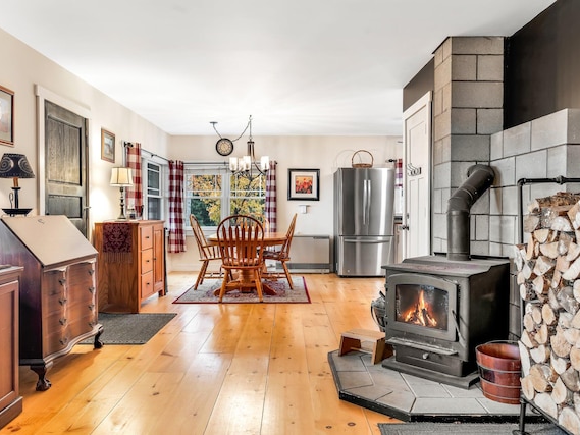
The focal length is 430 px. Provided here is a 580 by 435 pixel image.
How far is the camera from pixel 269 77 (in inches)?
160

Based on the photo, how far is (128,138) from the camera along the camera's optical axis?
527 cm

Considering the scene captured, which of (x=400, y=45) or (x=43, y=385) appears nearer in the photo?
(x=43, y=385)

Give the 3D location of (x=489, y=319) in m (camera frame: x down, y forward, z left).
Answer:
(0.58, 2.47, -1.14)

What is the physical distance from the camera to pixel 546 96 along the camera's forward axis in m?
2.66

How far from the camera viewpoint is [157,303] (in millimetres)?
4714

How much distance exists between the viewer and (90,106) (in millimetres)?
4235

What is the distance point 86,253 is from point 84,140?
158cm

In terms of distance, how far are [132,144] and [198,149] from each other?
1979mm

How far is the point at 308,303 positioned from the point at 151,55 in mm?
2861

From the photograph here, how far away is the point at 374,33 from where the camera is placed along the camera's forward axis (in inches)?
120

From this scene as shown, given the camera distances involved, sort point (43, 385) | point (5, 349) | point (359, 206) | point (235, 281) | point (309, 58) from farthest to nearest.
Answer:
point (359, 206) > point (235, 281) > point (309, 58) > point (43, 385) > point (5, 349)

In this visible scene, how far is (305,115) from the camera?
563 centimetres

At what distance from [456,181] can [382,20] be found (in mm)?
1223

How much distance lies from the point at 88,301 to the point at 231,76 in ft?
7.64

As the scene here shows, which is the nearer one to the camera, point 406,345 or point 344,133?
point 406,345

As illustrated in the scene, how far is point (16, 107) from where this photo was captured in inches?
122

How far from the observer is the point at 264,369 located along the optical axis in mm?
2710

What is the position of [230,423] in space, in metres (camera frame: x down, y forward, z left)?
(0.97, 2.02, 0.28)

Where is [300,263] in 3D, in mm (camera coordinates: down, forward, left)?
(728, 6833, -162)

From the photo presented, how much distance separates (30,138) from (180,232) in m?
3.80

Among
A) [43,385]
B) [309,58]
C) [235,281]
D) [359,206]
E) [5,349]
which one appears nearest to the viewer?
[5,349]

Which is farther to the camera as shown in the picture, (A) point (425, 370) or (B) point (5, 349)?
(A) point (425, 370)
